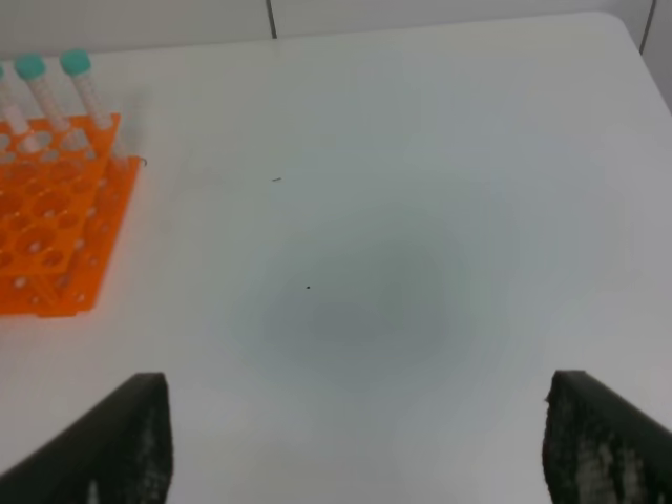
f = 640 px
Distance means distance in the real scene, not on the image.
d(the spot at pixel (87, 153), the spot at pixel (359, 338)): 10.6 inches.
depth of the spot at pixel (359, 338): 17.4 inches.
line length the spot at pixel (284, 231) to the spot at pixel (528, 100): 10.6 inches.
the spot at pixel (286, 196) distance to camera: 21.2 inches.
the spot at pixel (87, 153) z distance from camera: 20.4 inches.
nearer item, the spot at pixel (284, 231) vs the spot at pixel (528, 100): The spot at pixel (284, 231).
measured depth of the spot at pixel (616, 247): 18.8 inches.
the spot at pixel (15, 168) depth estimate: 19.8 inches.
